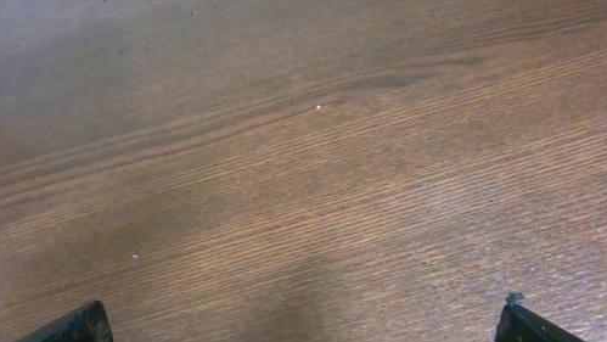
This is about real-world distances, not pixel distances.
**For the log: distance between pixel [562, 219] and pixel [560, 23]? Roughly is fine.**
I get 15cm.

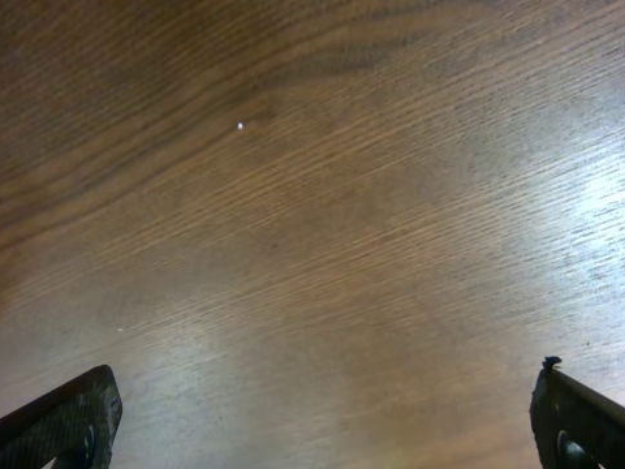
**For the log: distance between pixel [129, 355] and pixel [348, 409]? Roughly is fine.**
I get 14cm.

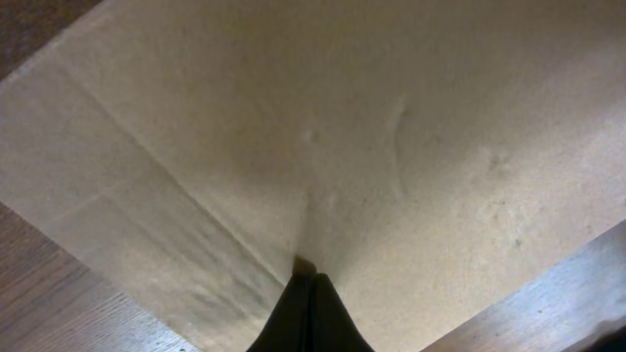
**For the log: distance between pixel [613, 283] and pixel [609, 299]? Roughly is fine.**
I get 2cm.

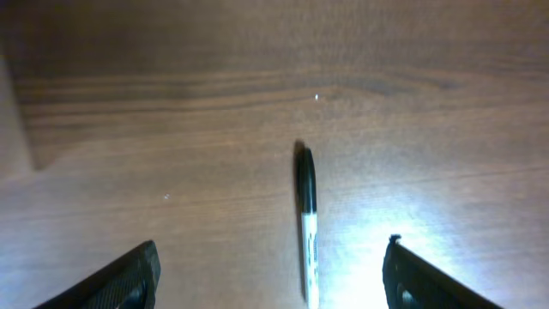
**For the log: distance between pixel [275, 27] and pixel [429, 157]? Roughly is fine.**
I get 16cm.

